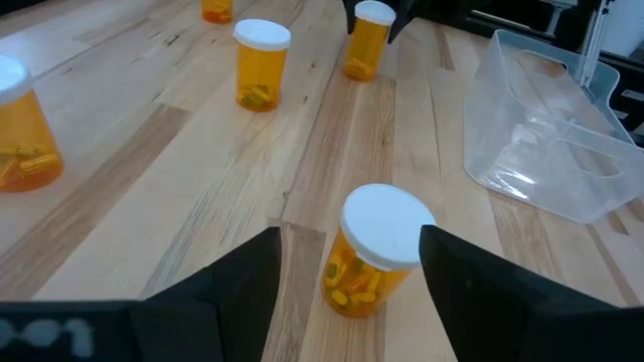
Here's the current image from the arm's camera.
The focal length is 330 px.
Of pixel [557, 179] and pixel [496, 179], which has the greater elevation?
pixel [557, 179]

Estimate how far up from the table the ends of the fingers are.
3.7 inches

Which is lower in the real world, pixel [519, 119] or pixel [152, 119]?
pixel [152, 119]

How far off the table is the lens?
7.1 inches

